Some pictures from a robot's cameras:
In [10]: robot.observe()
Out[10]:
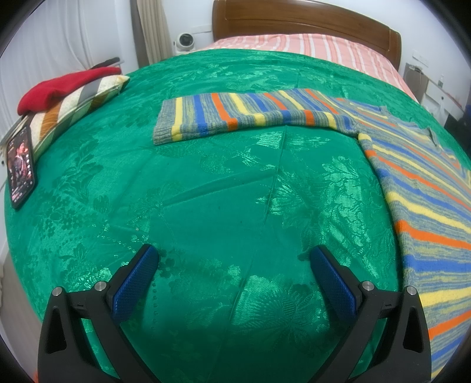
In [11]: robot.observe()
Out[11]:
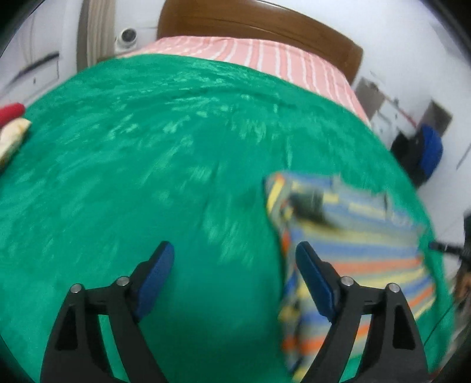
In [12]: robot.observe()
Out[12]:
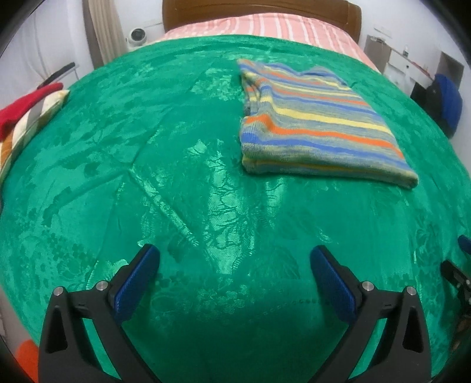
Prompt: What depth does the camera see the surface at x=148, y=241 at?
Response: The estimated depth of the surface at x=148, y=241 from the camera is 9.7 cm.

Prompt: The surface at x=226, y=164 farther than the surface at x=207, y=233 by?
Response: With the surface at x=207, y=233 set to zero depth, the surface at x=226, y=164 sits at 3.0 cm.

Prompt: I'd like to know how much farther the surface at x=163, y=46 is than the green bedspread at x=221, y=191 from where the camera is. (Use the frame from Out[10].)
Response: The surface at x=163, y=46 is farther from the camera than the green bedspread at x=221, y=191 by 132.2 cm.

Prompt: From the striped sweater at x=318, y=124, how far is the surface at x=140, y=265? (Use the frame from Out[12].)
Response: The 3D distance between the striped sweater at x=318, y=124 and the surface at x=140, y=265 comes to 17.0 cm.

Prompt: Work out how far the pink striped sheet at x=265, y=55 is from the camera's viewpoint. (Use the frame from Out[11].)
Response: The depth at the pink striped sheet at x=265, y=55 is 93.5 cm.

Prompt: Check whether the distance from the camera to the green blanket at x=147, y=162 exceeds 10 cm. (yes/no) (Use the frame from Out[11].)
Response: Yes.

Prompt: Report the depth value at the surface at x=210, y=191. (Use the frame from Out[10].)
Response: Along the camera's viewing axis, the surface at x=210, y=191 is 11.8 cm out.

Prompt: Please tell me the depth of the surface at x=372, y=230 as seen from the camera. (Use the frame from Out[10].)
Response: The surface at x=372, y=230 sits 9.3 cm from the camera.

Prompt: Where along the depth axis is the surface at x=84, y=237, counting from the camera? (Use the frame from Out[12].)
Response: The estimated depth of the surface at x=84, y=237 from the camera is 9.4 cm.

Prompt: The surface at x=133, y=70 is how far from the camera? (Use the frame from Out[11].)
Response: The distance from the camera to the surface at x=133, y=70 is 43.7 cm.

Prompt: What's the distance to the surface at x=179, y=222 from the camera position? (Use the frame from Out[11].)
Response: The distance between the lens and the surface at x=179, y=222 is 16.9 cm.

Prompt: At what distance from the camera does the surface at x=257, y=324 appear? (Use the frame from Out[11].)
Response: The surface at x=257, y=324 sits 12.3 cm from the camera.

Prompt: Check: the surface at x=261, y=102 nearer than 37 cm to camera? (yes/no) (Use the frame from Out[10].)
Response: Yes.

